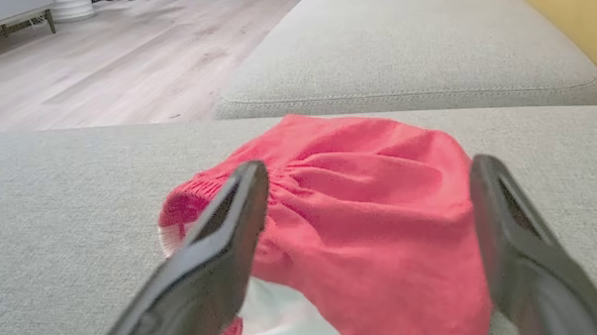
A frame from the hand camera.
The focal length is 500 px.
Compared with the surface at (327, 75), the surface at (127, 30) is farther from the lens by seven feet.
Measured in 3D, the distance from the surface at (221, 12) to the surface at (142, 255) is ten feet.
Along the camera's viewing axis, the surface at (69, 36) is ten feet out.
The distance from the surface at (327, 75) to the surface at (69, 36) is nine feet.
